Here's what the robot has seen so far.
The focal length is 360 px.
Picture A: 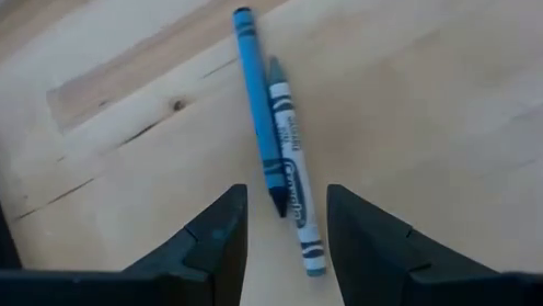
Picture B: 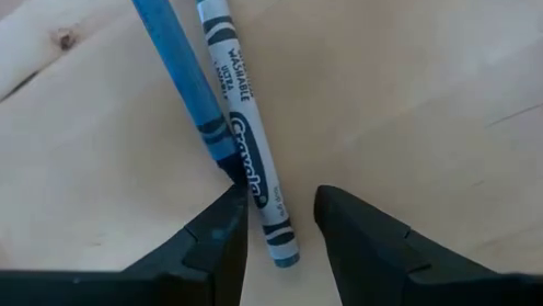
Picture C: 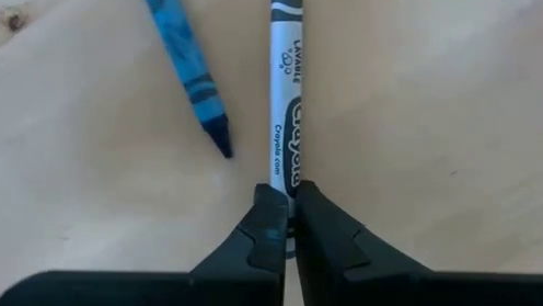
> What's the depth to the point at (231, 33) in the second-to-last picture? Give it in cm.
Estimated at 9.1 centimetres.
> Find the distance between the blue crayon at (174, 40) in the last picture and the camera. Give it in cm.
I'd estimate 8.1 centimetres.
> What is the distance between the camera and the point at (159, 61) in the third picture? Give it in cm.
It's 8.6 centimetres away.
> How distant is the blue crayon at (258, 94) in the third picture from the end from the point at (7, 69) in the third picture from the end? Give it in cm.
roughly 14.3 centimetres
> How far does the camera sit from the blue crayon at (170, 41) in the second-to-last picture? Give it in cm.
Somewhere near 9.0 centimetres.
